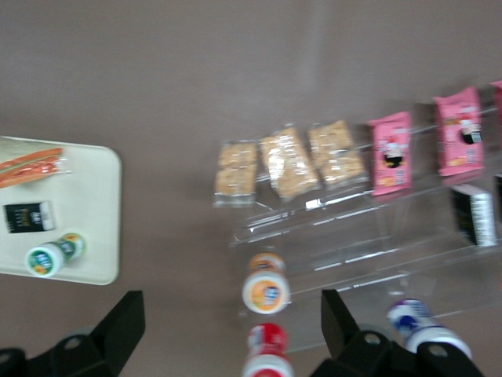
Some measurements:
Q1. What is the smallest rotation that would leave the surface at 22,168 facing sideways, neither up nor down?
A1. 16 deg

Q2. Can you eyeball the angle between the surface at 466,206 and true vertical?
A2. 3 deg

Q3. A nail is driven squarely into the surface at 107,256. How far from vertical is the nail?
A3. 1 deg

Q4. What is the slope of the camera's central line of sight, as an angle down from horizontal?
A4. 80 deg

